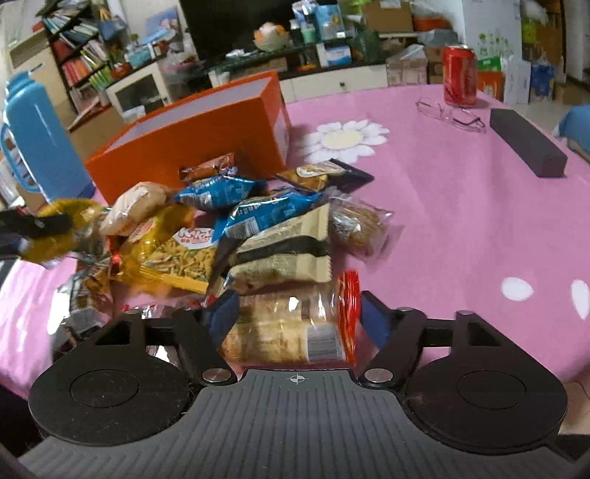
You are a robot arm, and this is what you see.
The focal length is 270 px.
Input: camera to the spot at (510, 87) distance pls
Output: Roughly 128.0 centimeters.
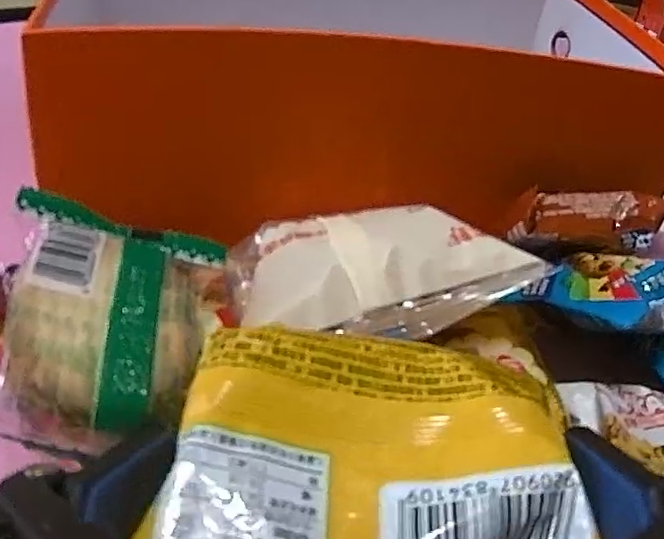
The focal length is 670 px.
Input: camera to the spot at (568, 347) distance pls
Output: Roughly 26.6 centimeters.
